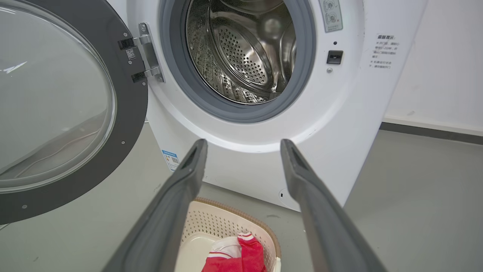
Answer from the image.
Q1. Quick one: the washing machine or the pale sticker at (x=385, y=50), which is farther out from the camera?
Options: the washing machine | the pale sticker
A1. the washing machine

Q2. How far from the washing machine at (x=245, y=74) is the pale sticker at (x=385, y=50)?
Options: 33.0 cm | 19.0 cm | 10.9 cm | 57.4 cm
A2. 57.4 cm

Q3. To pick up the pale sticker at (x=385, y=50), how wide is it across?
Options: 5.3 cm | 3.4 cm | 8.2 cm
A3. 3.4 cm

